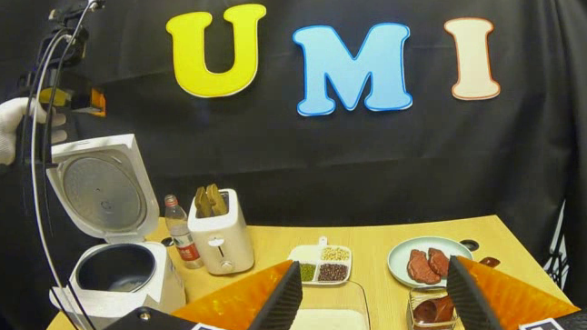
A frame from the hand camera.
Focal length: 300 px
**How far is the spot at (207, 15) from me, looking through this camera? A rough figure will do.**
75 cm, roughly.

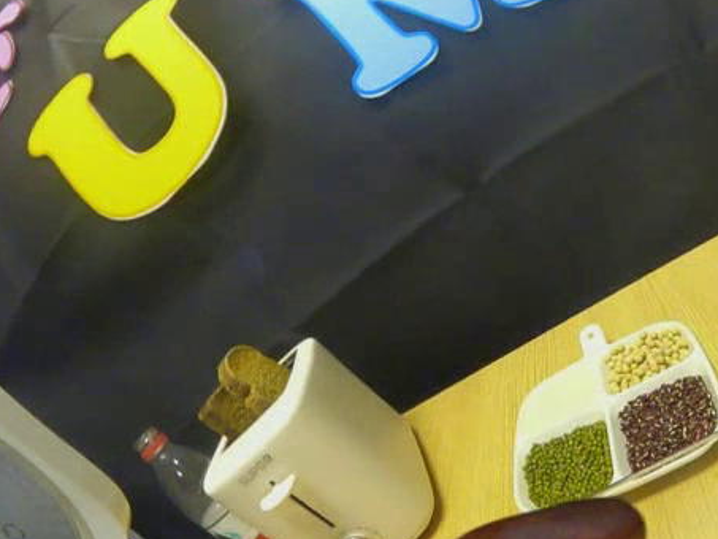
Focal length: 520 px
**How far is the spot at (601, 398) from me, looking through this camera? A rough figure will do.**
32 cm, roughly.

